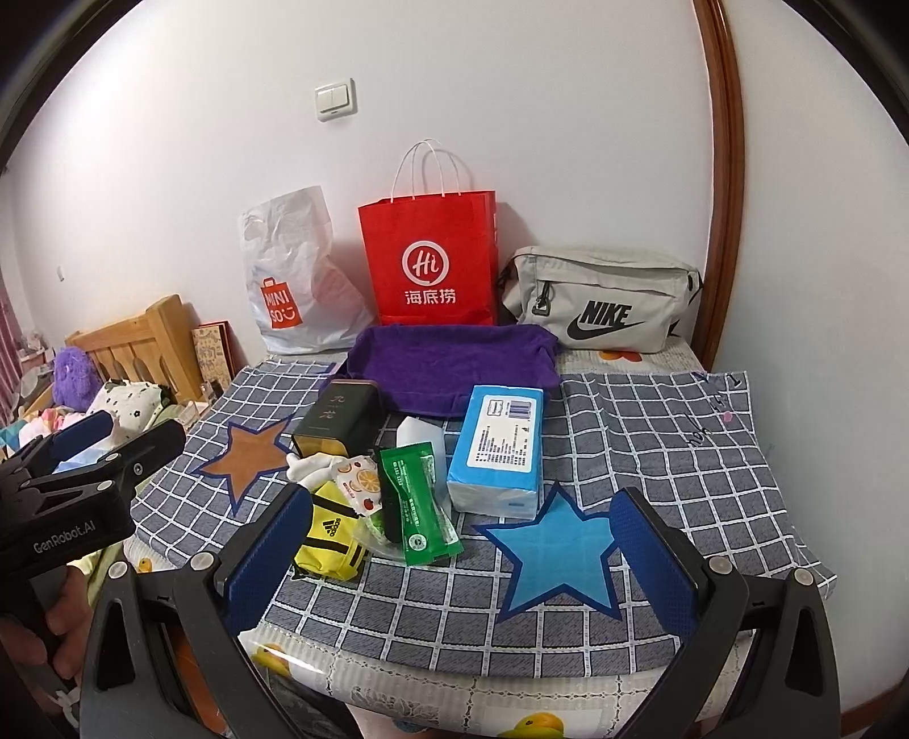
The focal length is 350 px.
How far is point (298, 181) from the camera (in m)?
0.63
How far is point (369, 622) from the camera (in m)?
0.26
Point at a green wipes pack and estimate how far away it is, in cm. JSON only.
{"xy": [430, 537], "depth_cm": 30.8}
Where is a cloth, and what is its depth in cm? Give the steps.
Position in the image: (427, 370)
Endpoints: (339, 371), (555, 371)
Apparent size = 555 − 339 = 216 px
Real size ≈ 35.3 cm
Distance = focal length × real size / apparent size = 350 × 35.3 / 216 = 57.2 cm
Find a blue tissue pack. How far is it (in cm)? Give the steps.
Position in the image: (497, 465)
Endpoints: (455, 448), (541, 454)
Apparent size = √((541 − 455)² + (454 − 448)²) = 86 px
Real size ≈ 9.0 cm
Distance = focal length × real size / apparent size = 350 × 9.0 / 86 = 36.6 cm
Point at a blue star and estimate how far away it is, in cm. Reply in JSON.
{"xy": [557, 552], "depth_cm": 30.7}
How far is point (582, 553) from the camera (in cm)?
30.0
